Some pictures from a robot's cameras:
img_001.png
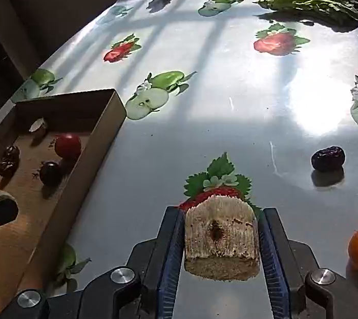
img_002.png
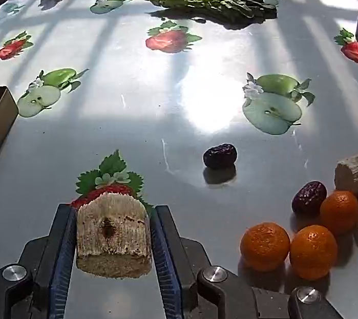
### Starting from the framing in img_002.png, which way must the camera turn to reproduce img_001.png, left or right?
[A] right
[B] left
B

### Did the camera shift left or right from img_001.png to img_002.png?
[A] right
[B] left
A

